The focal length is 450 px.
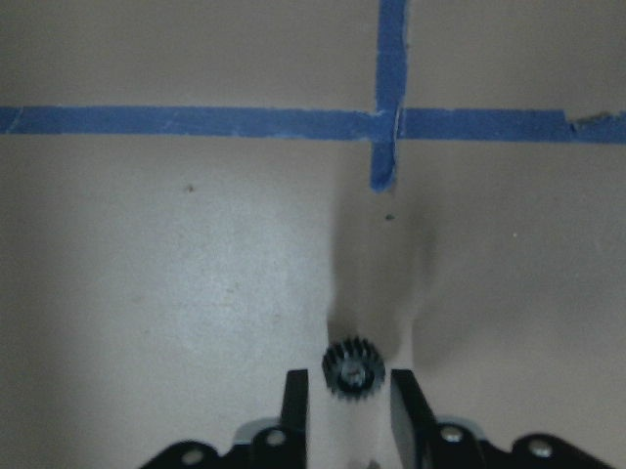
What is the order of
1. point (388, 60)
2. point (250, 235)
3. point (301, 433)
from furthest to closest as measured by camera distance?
point (250, 235)
point (388, 60)
point (301, 433)

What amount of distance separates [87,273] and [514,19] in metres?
0.18

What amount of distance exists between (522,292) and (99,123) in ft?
0.54

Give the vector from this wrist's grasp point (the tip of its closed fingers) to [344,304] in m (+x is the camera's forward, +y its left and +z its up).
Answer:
(0.009, 0.001, 0.032)

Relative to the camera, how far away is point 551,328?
0.524ft

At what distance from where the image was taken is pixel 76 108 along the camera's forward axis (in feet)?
0.55

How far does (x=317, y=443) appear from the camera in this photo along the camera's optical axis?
0.18 m

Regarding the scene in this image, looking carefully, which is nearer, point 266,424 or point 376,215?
point 376,215

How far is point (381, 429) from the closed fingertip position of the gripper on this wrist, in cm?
3.1

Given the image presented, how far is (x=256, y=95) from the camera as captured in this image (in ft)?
0.51

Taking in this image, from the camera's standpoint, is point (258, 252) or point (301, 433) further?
point (258, 252)

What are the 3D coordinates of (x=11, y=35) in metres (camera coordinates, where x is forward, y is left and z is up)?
(0.164, 0.111, 0.072)

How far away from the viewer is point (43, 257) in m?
0.18

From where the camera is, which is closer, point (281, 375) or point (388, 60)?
point (388, 60)

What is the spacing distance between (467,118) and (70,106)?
0.462 feet

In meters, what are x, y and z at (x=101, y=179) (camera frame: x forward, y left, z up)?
(0.172, 0.081, 0.021)

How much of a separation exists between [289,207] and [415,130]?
5.1 centimetres

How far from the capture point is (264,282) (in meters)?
0.17

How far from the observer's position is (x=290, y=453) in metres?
0.11

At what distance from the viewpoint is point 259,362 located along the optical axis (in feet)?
0.59

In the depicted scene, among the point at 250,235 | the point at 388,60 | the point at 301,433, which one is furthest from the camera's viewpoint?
the point at 250,235

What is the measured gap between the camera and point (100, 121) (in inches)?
6.56

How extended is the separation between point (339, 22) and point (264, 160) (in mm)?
51

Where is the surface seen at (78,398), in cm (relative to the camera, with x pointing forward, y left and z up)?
(19.8, 10.3, -7.2)

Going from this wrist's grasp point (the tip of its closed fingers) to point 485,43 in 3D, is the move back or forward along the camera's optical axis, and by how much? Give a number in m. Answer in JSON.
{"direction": "back", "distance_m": 0.018}

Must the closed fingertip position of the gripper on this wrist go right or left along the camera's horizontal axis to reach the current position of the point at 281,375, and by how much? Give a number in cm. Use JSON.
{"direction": "left", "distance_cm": 2.5}

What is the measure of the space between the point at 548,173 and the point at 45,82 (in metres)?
0.18
